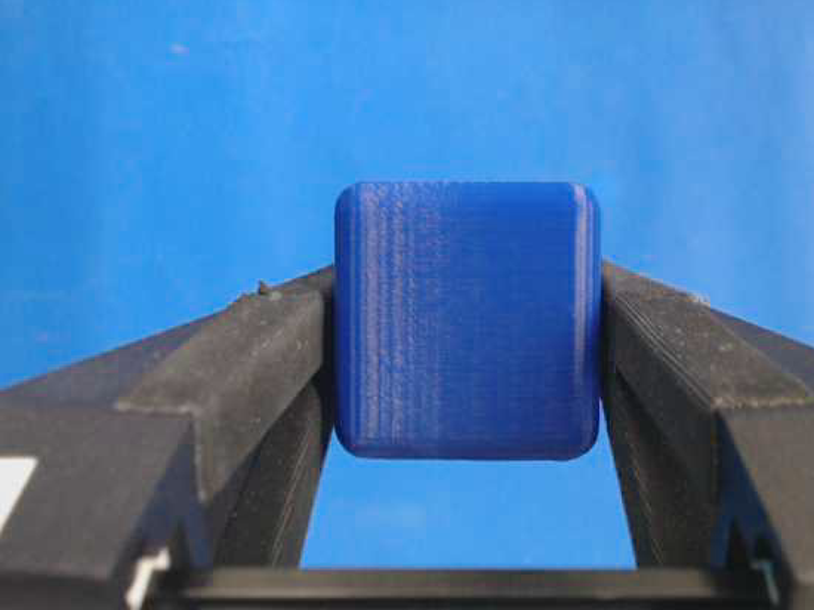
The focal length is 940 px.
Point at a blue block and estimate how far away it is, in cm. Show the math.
Location: (468, 290)
Edge pixels: (467, 182), (467, 458)
Size in the image = 458 - 182 = 276 px
Actual size ≈ 3.9 cm
Depth = focal length × actual size / size in the image = 940 × 3.9 / 276 = 13.3 cm
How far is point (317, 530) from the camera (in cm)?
37.3
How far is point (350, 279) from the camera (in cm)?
13.4
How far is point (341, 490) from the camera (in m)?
0.37
